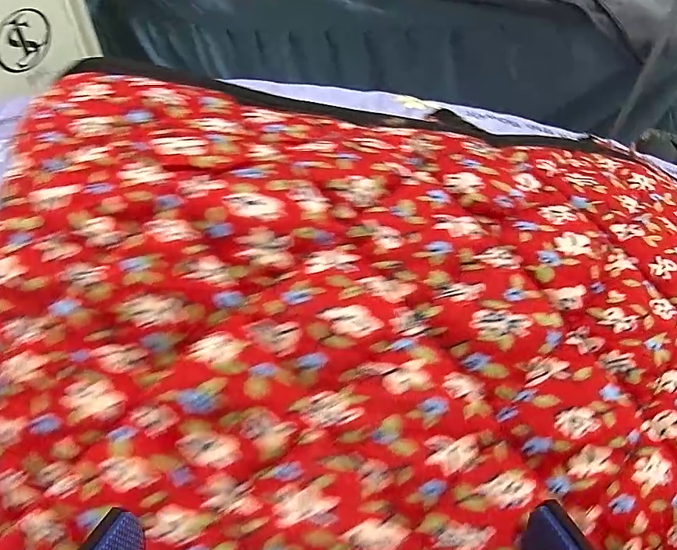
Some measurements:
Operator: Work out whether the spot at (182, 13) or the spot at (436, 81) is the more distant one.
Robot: spot at (182, 13)
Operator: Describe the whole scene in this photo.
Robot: A red quilted cloth printed with cream and blue flowers and olive leaves fills most of the view, and it has a dark border along its far edge. Behind it are a strip of pale lilac fabric, some dark blue-grey material and a pale object with a black emblem. Two dark tips poke in at the bottom edge, and parts of the picture are blurry.
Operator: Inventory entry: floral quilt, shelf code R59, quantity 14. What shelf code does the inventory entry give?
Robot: Shelf code R59
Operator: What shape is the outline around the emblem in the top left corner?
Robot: The outline around the emblem is round.
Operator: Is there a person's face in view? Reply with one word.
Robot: No
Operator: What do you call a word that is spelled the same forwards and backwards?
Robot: It is called a palindrome.
